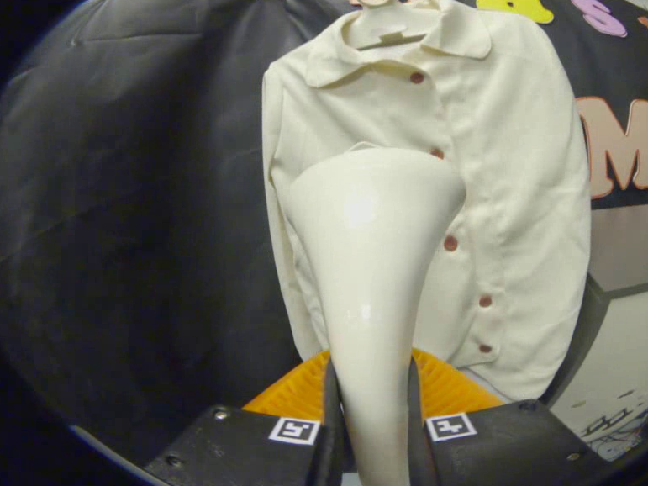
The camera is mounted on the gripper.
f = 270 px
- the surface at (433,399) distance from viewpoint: 79 mm
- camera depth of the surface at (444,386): 86 mm
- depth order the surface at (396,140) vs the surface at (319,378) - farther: the surface at (396,140)
